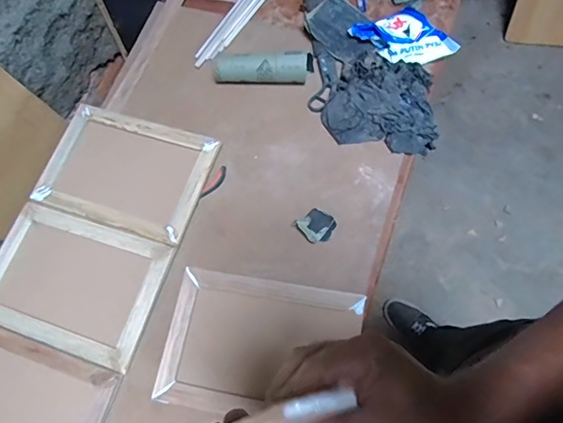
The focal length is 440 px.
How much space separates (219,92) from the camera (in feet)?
2.815

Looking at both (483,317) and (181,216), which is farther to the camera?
(483,317)

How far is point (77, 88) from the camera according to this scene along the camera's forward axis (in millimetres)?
1229

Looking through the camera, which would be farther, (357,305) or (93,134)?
(93,134)

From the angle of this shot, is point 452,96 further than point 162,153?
Yes

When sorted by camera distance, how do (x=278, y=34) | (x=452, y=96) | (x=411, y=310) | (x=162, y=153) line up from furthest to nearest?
1. (x=452, y=96)
2. (x=411, y=310)
3. (x=278, y=34)
4. (x=162, y=153)

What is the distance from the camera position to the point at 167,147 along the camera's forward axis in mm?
787

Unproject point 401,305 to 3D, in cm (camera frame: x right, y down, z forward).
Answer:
(37.9, 29.7, 138.2)

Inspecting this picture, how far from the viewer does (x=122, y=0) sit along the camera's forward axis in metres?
1.216

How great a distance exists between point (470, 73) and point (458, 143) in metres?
0.266

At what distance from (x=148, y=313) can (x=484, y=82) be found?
142.6 centimetres

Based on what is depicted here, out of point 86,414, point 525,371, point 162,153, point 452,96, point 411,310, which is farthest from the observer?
point 452,96

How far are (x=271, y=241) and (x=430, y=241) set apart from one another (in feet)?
2.907

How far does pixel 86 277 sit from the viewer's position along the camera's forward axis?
2.421 feet

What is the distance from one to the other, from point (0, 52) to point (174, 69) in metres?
0.426

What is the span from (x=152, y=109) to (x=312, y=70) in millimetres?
321

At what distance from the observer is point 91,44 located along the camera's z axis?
122.2 cm

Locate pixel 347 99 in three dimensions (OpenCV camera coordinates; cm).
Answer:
(11.8, -19.9, 77.7)

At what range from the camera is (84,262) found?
750mm

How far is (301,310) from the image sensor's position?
69.2 centimetres

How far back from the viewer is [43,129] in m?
1.034

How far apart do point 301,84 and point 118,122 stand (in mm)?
350

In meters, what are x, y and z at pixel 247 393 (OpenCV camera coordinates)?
(-0.051, 0.272, 0.655)
